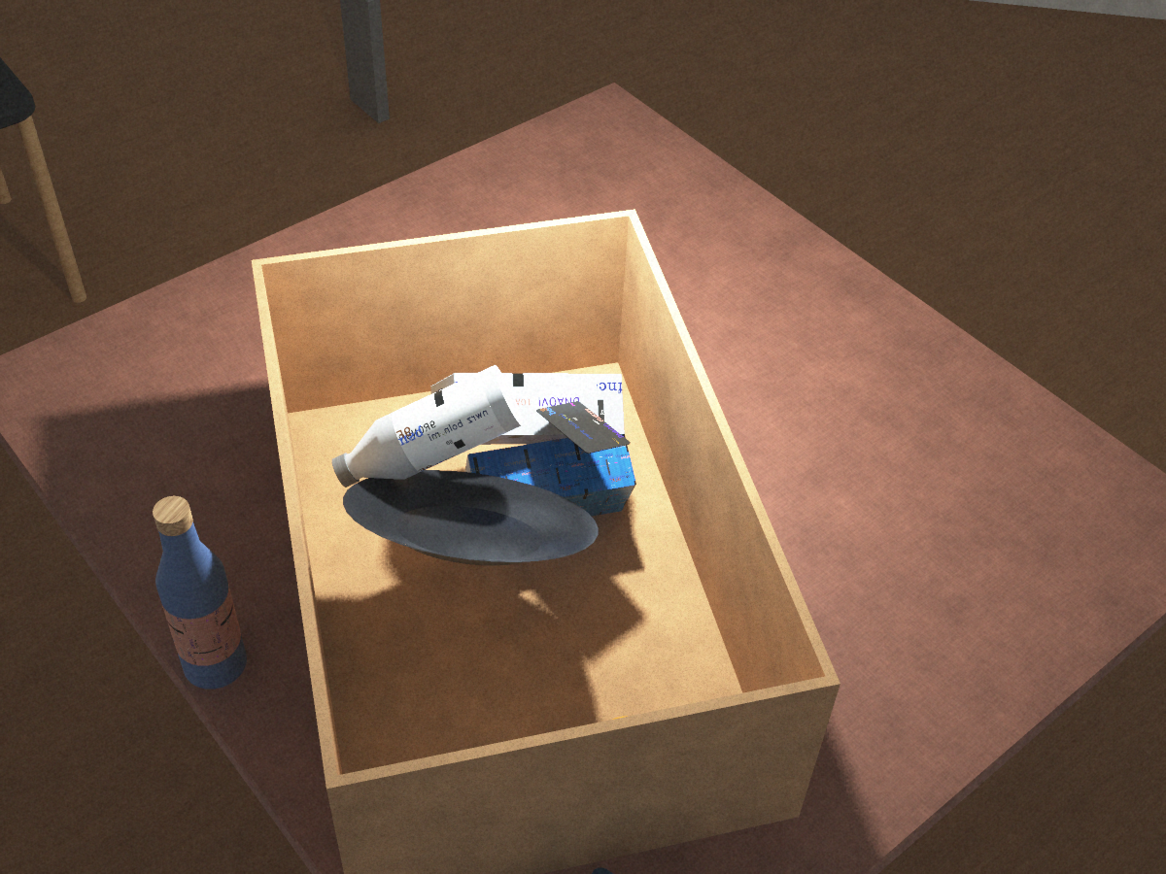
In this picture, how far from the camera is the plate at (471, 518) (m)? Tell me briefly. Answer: Close to 1.31 m.
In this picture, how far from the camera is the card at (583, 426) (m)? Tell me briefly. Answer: Close to 1.36 m.
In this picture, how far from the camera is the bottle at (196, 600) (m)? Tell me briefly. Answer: Close to 1.23 m.
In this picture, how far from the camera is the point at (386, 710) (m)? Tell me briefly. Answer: Close to 1.32 m.
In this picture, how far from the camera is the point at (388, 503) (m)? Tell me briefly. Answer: Close to 1.30 m.
